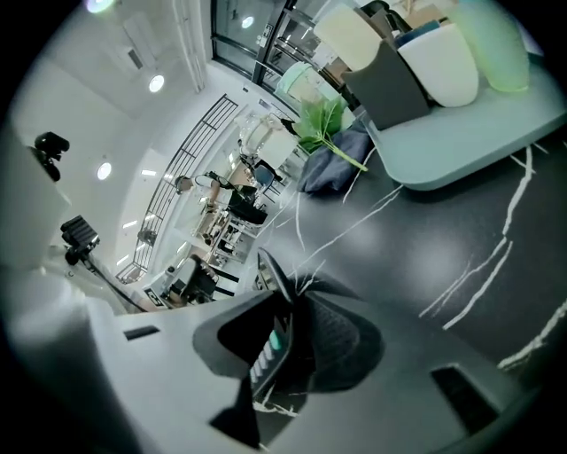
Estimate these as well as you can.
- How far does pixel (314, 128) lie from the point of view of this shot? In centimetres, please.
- It's about 24.8 centimetres away.
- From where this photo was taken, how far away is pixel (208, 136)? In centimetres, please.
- 367.0 centimetres or so.
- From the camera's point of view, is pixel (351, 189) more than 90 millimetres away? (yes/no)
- Yes
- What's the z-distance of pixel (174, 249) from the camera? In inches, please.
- Approximately 156.9 inches.
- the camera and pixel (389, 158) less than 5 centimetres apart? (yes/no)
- No
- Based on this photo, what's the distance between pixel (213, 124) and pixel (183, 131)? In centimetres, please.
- I get 108.2 centimetres.
